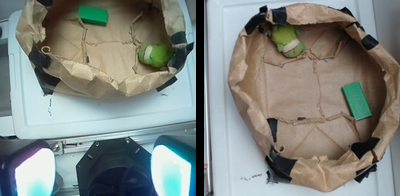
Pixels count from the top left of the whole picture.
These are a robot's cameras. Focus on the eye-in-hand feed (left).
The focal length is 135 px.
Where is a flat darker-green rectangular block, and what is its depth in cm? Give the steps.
Position in the image: (92, 15)
Edge pixels: (78, 13), (107, 18)
Span in the image = √((107 − 78)² + (18 − 13)²) = 29 px
Physical span ≈ 6.4 cm
Distance from the camera = focal length × physical span / span in the image = 135 × 6.4 / 29 = 29.8 cm
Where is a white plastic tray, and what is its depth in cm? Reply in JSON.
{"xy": [96, 116], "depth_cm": 28.4}
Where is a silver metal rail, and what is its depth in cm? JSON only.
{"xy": [145, 136], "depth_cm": 28.3}
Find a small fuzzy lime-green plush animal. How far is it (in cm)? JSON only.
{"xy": [157, 54], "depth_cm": 24.4}
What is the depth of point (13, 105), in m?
0.28
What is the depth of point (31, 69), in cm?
28.9
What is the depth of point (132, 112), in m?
0.29
